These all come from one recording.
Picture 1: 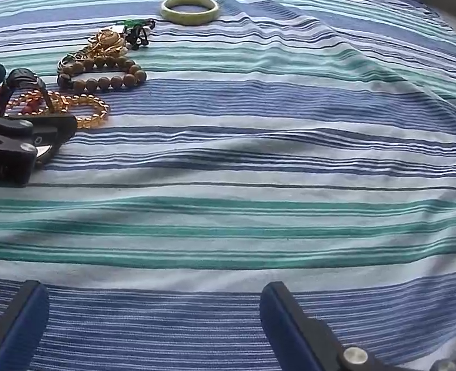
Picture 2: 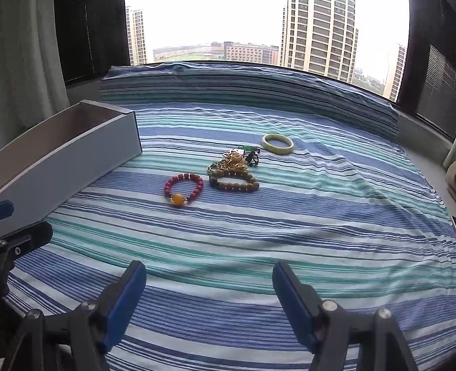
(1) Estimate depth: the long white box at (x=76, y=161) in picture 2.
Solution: Around 28.5 centimeters.
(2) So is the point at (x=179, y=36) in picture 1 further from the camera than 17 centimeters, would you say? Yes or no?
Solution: Yes
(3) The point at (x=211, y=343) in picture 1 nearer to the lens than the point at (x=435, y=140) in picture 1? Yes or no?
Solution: Yes
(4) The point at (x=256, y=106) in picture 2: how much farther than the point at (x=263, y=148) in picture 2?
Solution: 21.5 centimeters.
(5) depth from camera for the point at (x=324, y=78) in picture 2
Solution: 65.7 centimeters, roughly.
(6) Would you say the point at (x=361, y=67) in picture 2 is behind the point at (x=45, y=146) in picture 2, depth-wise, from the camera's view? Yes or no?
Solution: Yes
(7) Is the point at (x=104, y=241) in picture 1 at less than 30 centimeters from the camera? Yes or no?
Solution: Yes
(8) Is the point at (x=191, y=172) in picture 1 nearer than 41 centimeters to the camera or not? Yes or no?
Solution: Yes
